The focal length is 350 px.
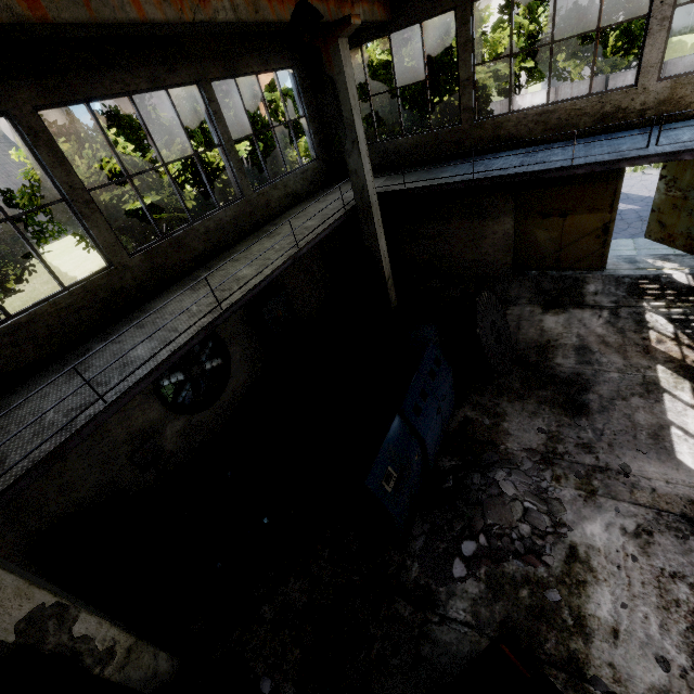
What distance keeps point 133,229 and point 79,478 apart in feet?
31.6

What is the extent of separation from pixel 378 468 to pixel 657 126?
10.7 metres

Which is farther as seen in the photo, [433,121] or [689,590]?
[433,121]

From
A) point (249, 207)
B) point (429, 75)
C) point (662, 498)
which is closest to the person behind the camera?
point (662, 498)

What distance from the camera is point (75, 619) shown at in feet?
13.5

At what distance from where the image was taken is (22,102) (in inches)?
216

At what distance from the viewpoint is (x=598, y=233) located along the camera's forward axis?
35.4 feet

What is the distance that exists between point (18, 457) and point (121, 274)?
398cm

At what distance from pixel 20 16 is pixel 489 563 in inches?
347

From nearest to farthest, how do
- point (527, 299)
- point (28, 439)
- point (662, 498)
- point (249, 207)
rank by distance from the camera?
1. point (28, 439)
2. point (662, 498)
3. point (249, 207)
4. point (527, 299)

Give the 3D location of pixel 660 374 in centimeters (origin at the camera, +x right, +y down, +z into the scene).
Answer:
(693, 61, 766)

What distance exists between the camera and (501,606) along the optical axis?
5.17 m

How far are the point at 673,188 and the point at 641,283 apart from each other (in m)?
3.34

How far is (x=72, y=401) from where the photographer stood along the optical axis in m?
4.94

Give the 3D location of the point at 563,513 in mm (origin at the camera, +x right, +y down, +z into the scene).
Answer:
(3709, 2854, 5949)

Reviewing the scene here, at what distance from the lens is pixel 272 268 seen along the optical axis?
7250 millimetres

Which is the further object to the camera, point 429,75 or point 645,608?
point 429,75

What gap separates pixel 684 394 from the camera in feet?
23.5

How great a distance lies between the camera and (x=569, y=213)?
1078 centimetres

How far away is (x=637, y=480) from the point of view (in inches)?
239

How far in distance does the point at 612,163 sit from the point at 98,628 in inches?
476

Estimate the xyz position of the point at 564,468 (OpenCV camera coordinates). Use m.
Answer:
(4.10, 2.30, 6.55)

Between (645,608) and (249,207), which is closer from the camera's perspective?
(645,608)
